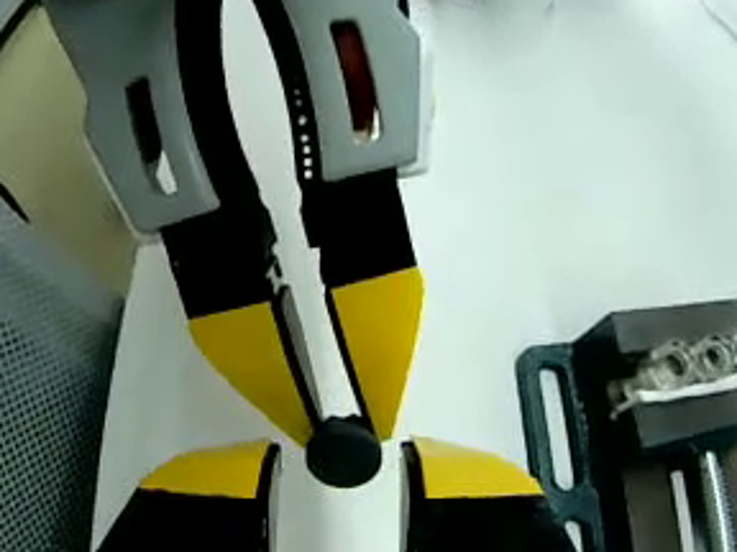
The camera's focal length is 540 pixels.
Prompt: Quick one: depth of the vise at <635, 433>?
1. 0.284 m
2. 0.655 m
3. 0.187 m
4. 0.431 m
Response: 3

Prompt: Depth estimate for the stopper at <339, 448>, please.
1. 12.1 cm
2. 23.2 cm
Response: 1

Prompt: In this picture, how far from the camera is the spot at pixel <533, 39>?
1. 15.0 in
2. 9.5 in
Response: 1

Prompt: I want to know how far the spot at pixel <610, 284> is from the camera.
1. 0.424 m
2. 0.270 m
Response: 2

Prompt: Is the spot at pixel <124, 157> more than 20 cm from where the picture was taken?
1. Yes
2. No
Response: 2

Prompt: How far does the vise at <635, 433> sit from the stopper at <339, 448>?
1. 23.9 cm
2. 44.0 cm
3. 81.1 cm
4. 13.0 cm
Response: 4

